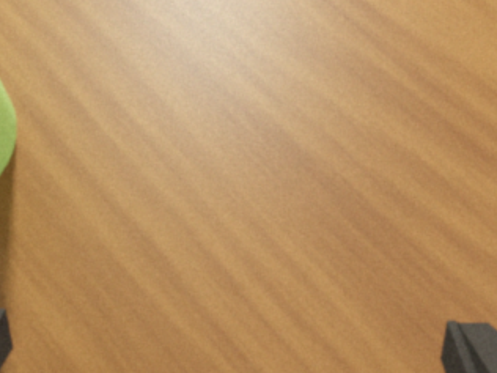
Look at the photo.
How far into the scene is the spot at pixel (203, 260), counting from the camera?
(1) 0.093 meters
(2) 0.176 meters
(2)
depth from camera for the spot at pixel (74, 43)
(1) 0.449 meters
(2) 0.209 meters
(2)
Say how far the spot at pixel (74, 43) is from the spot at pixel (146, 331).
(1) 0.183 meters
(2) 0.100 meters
(2)
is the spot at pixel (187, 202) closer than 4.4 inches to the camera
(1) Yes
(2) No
(2)
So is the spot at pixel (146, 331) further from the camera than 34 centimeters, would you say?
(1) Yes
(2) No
(2)
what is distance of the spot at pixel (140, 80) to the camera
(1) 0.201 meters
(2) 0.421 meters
(1)
